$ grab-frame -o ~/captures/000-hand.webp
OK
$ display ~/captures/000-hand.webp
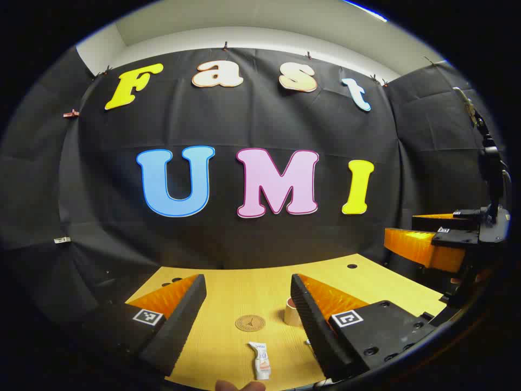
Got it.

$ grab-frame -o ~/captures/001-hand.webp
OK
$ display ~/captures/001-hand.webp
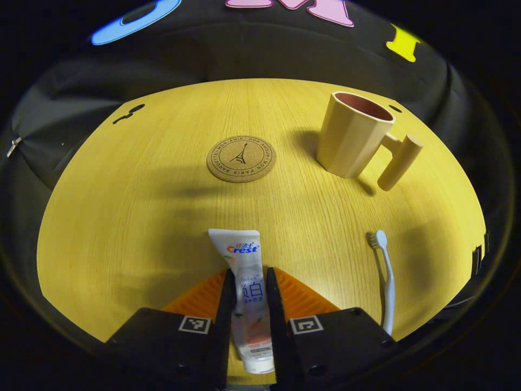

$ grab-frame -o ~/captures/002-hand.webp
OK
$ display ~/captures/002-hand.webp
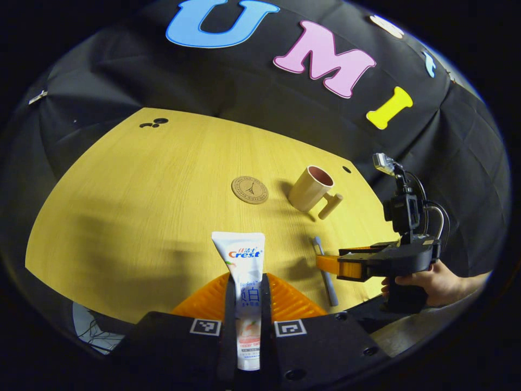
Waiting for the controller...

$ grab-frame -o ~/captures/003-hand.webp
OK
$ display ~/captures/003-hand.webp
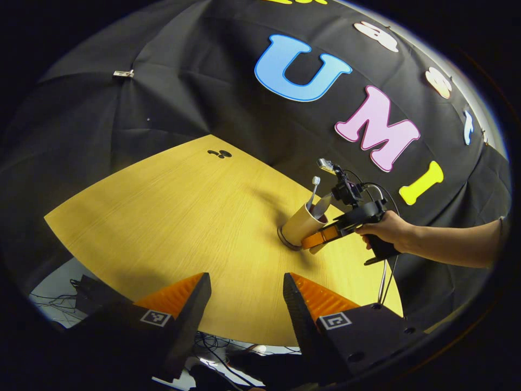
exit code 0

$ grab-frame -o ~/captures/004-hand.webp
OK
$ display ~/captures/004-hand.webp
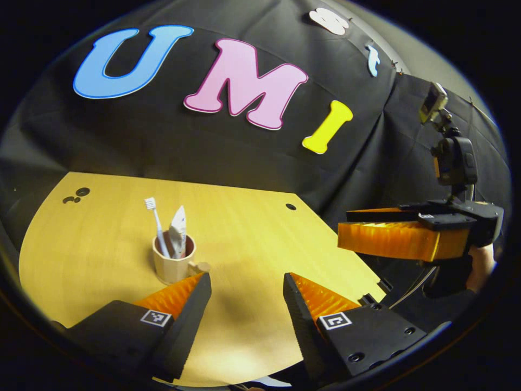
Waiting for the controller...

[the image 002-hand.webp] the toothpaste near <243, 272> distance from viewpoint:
11.8 centimeters
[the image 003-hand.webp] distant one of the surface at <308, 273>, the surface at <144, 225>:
the surface at <308, 273>
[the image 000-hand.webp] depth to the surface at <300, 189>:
74.1 centimeters
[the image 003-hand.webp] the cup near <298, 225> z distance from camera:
39.0 centimeters
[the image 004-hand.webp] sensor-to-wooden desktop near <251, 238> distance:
50.5 centimeters
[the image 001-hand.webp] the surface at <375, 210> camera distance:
18.0 centimeters
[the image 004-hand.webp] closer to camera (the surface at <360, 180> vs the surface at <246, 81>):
the surface at <246, 81>
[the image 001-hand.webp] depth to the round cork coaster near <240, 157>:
21.9 centimeters
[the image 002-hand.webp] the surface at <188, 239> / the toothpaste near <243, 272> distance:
17.2 centimeters
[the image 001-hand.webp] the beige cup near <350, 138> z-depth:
15.8 centimeters
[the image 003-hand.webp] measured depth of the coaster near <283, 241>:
41.0 centimeters
